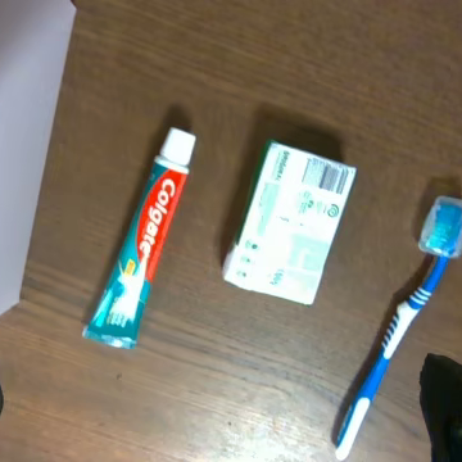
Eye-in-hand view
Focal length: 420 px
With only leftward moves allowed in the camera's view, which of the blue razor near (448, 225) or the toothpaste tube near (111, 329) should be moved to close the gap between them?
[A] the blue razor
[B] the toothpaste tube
A
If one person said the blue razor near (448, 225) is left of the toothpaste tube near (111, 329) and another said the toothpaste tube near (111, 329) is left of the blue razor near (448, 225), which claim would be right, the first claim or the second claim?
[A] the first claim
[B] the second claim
B
